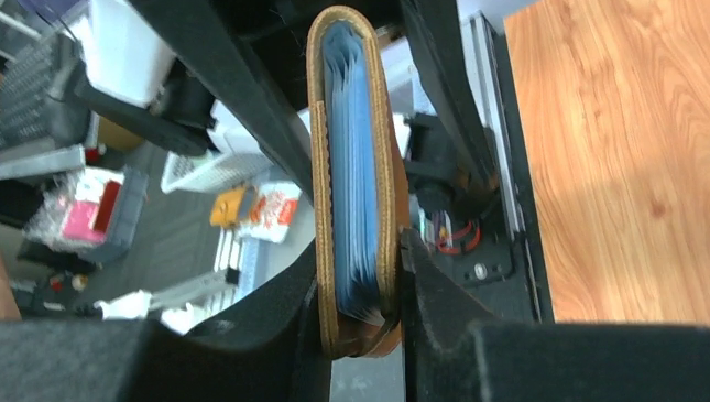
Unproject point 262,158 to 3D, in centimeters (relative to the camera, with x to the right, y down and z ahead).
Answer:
(-16.2, -7.7, 84.9)

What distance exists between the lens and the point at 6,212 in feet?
12.472

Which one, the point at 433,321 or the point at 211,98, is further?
the point at 211,98

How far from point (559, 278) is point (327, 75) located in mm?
417

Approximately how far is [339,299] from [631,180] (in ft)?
1.458

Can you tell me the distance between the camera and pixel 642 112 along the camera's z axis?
18.19 inches

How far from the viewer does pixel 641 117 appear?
46.1 centimetres

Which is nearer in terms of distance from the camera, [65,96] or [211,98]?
[211,98]

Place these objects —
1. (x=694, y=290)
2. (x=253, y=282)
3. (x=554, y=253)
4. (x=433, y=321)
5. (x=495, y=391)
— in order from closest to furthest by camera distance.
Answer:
1. (x=495, y=391)
2. (x=433, y=321)
3. (x=694, y=290)
4. (x=554, y=253)
5. (x=253, y=282)

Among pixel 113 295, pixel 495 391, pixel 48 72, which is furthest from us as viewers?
pixel 113 295

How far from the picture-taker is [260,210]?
856mm

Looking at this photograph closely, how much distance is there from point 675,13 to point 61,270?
4.186m

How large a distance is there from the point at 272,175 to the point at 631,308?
0.630 meters

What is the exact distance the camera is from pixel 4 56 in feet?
12.538

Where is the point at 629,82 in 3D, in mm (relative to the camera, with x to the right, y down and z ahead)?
(298, -129, 484)

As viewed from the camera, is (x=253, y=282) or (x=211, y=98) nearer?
(x=211, y=98)

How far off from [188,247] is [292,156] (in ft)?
9.164

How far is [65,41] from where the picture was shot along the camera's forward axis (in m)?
0.588

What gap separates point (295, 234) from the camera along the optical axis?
2.543ft

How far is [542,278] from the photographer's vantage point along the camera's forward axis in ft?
1.569

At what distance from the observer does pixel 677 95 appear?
0.443m

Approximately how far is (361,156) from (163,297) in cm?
93.7

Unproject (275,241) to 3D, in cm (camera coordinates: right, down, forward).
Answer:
(-12.8, 6.6, 79.3)
